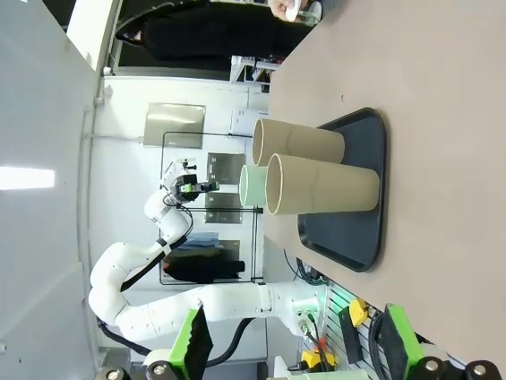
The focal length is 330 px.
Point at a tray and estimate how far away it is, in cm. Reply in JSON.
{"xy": [347, 237], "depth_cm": 57.2}
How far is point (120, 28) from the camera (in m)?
1.959
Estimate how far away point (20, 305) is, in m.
2.055
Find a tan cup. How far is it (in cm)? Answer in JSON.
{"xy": [273, 136], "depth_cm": 55.0}
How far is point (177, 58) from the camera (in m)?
2.306
